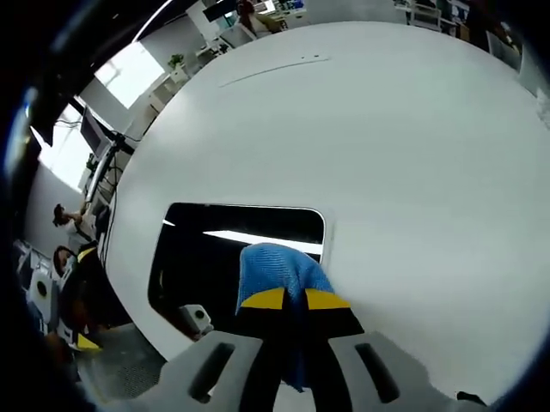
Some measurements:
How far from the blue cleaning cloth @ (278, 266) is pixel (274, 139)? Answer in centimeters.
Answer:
About 15.5 centimeters.
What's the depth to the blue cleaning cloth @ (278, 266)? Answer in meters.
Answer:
About 0.108 meters.
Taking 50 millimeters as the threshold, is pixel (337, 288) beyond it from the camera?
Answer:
Yes.
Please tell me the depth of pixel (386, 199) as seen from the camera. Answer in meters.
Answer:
About 0.134 meters.
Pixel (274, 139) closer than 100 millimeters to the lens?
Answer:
No.
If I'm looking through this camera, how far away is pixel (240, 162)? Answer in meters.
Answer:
About 0.211 meters.
